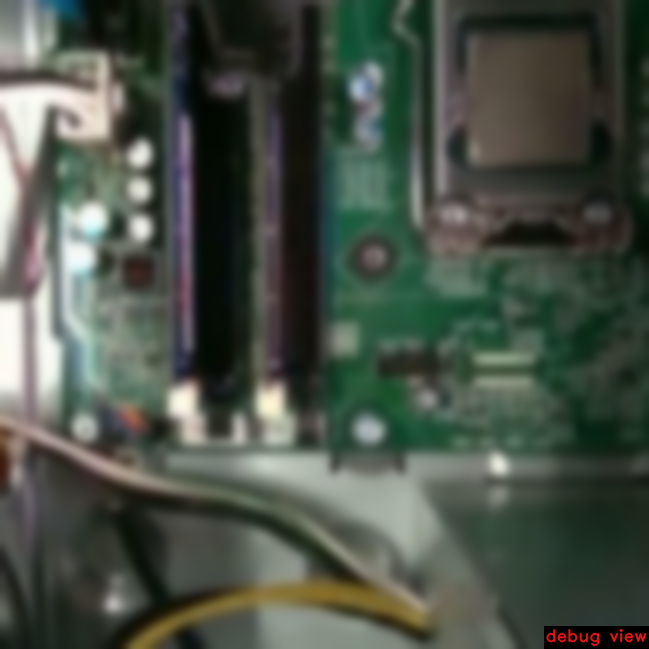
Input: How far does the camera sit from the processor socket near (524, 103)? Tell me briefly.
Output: The depth of the processor socket near (524, 103) is 201mm.
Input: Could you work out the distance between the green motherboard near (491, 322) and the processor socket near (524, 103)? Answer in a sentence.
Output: The segment joining the green motherboard near (491, 322) and the processor socket near (524, 103) has a length of 54mm.
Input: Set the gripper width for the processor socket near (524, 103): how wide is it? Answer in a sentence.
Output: From the image, the width of the processor socket near (524, 103) is estimated at 30mm.
